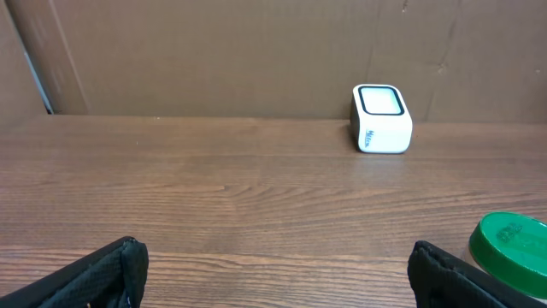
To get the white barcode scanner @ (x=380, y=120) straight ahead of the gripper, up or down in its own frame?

Down

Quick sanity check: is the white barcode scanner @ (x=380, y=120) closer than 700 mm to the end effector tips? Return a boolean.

True

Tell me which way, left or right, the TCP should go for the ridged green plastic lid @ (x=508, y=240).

Right

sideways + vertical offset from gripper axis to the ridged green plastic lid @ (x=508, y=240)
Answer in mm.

Right 182 mm; down 82 mm

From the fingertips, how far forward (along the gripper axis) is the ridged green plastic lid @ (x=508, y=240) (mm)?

92 mm

